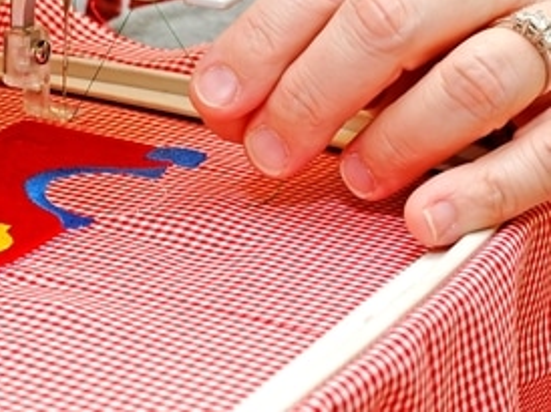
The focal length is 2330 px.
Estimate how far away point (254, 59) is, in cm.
62.6
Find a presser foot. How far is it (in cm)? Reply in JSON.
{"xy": [35, 75], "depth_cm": 66.2}
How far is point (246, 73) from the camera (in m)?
0.627
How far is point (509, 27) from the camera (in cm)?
61.1
